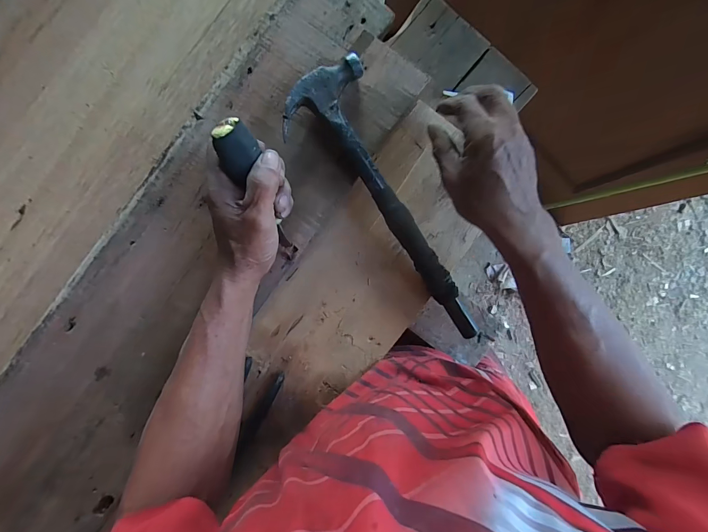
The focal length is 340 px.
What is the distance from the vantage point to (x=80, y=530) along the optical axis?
39.2 cm

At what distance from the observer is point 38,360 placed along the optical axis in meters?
0.386

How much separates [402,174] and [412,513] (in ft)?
1.091

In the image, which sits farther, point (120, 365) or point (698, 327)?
point (698, 327)

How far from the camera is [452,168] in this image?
12.73 inches

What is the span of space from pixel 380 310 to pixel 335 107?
9.18 inches

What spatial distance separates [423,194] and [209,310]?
0.270 metres

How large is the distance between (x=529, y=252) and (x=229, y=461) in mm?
345

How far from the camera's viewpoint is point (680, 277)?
50.45 inches

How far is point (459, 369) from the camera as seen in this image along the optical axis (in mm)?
393

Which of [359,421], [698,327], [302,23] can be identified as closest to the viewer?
[359,421]

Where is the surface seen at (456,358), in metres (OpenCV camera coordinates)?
(0.141, 0.126, 0.463)

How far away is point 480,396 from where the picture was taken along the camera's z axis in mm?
342

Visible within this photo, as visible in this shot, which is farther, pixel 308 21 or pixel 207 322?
pixel 308 21

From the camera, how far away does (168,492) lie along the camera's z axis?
0.936 feet

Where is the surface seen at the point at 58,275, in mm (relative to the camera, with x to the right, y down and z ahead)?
(-364, 12, 418)

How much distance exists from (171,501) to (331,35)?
19.07 inches

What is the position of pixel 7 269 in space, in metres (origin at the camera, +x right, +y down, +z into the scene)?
(-0.425, 0.005, 0.416)

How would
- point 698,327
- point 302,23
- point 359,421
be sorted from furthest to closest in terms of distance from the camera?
point 698,327
point 302,23
point 359,421

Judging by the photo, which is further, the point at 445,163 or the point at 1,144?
the point at 1,144

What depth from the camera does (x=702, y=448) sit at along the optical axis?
0.757 ft

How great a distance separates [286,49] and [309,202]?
175 mm

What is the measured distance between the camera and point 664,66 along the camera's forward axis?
0.930 m
